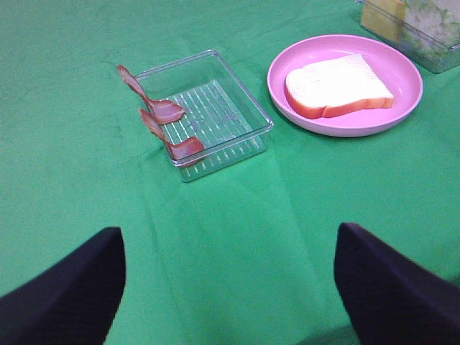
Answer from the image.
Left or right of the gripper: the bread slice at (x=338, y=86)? right
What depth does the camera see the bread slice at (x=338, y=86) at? 19.7in
